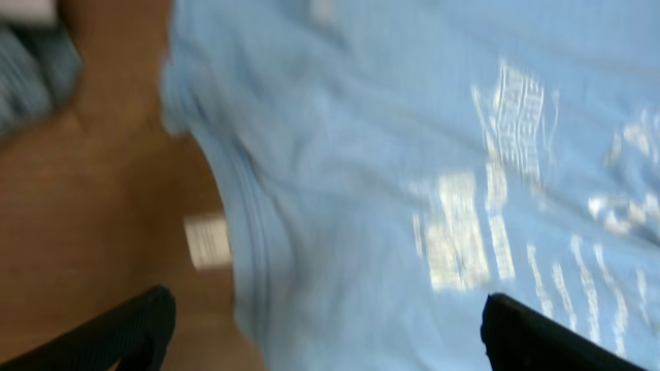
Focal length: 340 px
Q1. Sideways, where's the blue fabric at (425, 132) compared to the fingertips (mm)? Leave out the unit. Positive means right.
A1. +64

Q2. Would a 210 mm advance of the TCP along its approach vector fall short of the blue fabric at (425, 132)? Reply YES or NO.
A2. NO

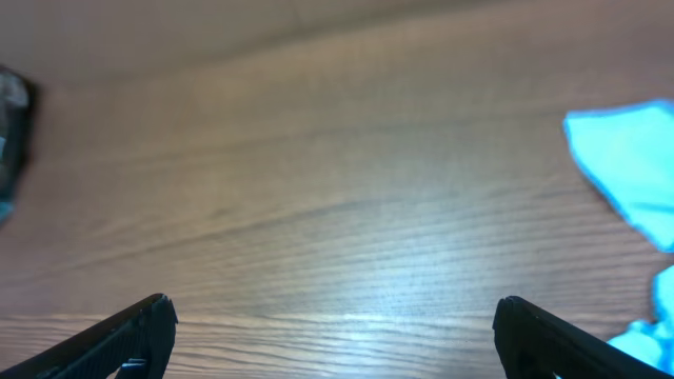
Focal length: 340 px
Q3. Sideways, where's the blue fabric at (621, 137) compared to the fingertips (mm)? Leave out the unit. Positive means right.
A3. +275

Q4. Would a 400 mm advance of the TCP along its approach vector fall short of the blue fabric at (621, 137)? Reply YES or NO.
A4. NO

